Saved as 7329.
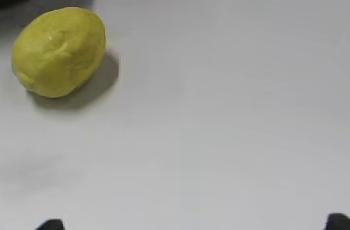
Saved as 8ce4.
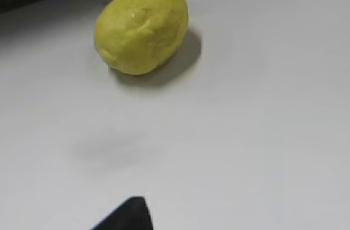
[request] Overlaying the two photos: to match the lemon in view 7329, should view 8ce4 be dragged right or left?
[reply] Left.
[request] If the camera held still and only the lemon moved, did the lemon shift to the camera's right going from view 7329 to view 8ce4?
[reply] Yes.
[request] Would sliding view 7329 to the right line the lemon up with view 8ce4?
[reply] Yes.
